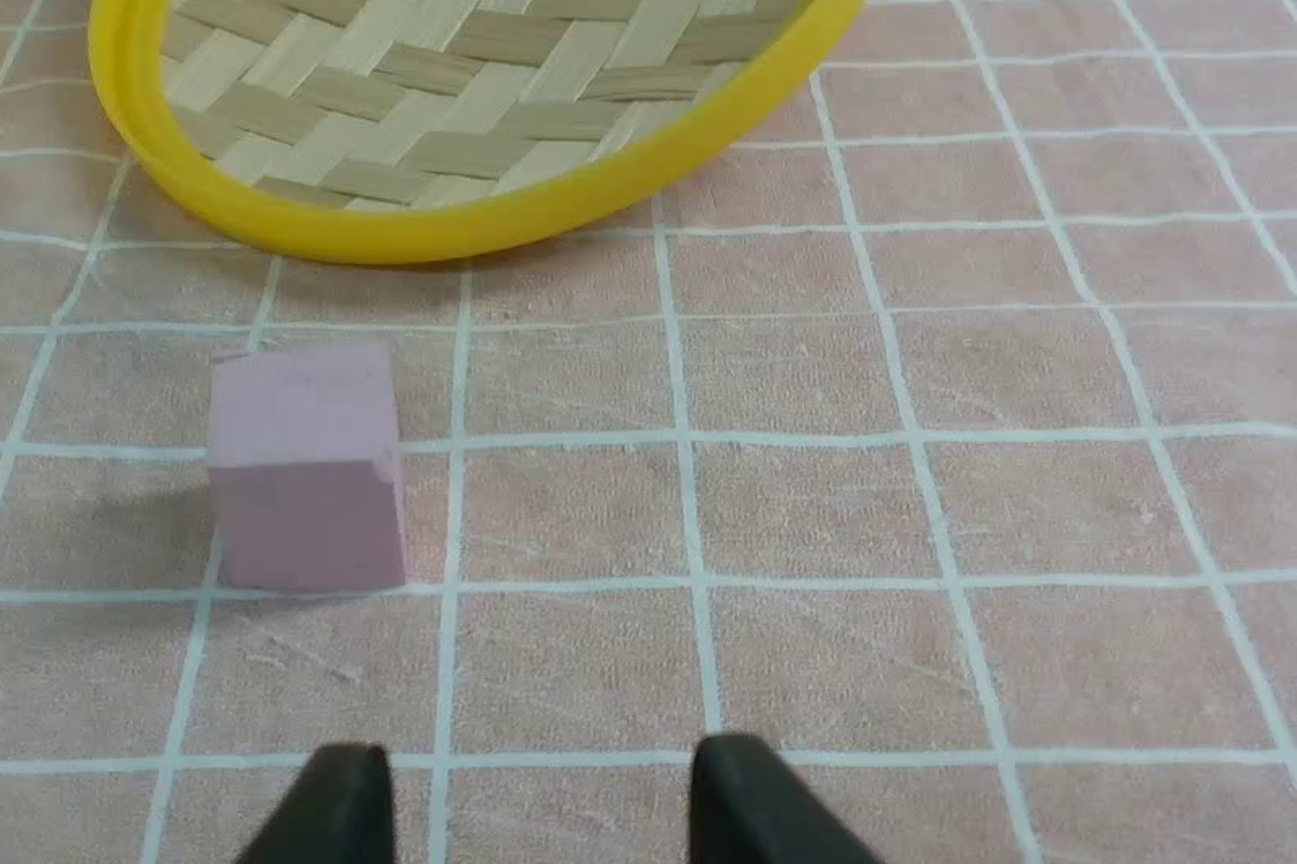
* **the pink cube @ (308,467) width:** 34 millimeters
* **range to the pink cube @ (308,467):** 261 millimeters
